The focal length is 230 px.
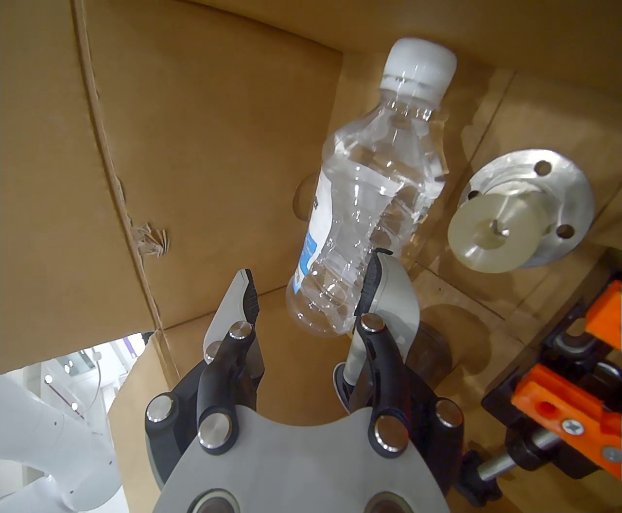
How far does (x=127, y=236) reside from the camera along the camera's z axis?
17.5cm

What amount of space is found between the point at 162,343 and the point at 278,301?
0.374 ft

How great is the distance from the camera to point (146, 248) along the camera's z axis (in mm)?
185

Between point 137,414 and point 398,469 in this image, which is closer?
point 398,469

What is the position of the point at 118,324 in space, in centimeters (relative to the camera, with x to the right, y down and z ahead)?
(-16.1, 5.2, 20.7)

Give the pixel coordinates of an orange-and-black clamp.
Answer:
[572,388]

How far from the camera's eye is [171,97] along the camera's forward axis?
14.3cm

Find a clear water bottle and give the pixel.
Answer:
[373,194]

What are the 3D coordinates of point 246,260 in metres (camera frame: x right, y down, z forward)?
(-0.058, -0.002, 0.242)

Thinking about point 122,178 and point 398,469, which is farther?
point 122,178

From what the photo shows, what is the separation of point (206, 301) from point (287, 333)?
0.284 ft

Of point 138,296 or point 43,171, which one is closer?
point 43,171

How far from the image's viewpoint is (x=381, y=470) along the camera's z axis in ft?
0.186

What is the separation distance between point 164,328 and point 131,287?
51 millimetres

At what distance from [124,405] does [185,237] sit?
165 mm

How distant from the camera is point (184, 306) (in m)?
0.227

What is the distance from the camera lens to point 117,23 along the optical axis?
11.2 centimetres

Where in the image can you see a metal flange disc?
(571, 194)

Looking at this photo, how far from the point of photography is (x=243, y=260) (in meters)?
0.240

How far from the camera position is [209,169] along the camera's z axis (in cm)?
18.0
